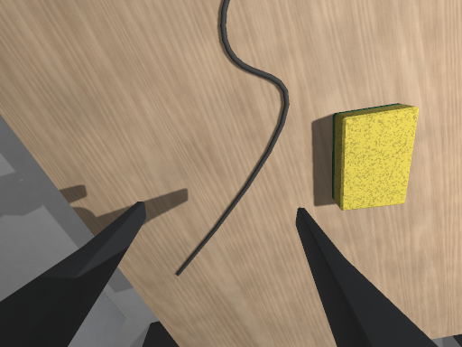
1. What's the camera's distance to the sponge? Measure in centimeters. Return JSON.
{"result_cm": 21.0}
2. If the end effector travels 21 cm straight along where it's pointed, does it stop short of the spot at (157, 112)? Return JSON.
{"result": false}
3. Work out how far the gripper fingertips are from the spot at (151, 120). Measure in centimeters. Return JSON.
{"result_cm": 13.6}
